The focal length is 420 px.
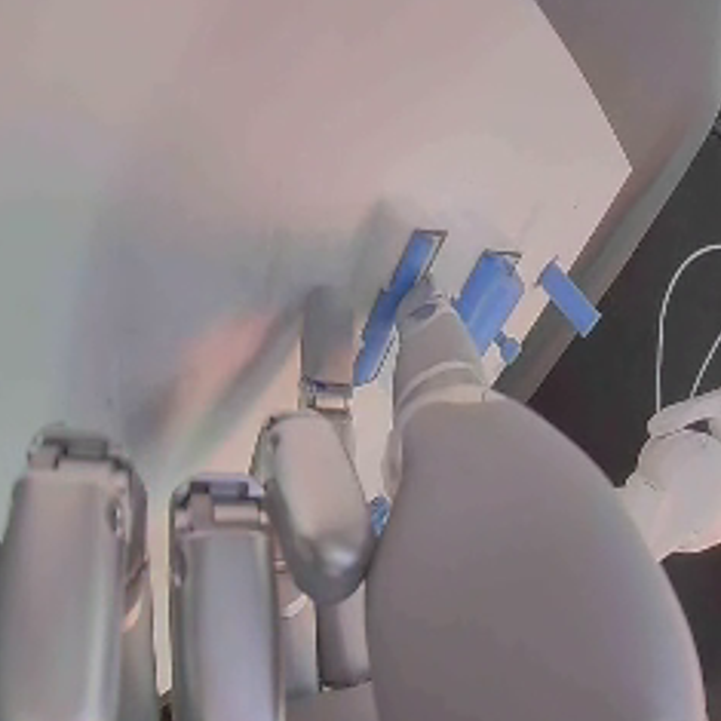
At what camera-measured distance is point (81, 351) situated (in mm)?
77

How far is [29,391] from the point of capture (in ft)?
0.235

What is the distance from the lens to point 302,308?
12.2cm

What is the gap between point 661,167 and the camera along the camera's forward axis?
1.220 ft

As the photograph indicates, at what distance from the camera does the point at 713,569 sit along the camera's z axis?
2.194ft

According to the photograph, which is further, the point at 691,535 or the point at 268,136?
the point at 691,535

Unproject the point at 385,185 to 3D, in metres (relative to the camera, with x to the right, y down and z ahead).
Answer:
(0.007, -0.040, 0.115)

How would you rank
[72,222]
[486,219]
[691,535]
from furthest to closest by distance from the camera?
1. [691,535]
2. [486,219]
3. [72,222]

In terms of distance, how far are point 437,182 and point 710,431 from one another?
345mm

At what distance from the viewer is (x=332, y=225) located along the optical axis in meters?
0.111

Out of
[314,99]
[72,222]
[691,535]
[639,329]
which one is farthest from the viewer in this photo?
[639,329]

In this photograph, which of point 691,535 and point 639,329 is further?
point 639,329

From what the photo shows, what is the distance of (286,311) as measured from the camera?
118 millimetres

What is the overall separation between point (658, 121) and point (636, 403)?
515 mm

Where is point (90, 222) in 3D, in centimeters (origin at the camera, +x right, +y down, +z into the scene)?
(-4.8, -2.1, 6.5)

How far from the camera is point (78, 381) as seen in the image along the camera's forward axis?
8.0 cm

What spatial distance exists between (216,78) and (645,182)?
440 mm

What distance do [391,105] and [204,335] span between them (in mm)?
65

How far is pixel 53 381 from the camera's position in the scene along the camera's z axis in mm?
75

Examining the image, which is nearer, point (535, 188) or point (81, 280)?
point (81, 280)

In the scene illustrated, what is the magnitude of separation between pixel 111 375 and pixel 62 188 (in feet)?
0.127

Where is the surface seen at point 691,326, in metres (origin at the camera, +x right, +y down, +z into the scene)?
(0.559, -0.066, 0.571)

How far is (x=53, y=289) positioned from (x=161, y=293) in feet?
0.077
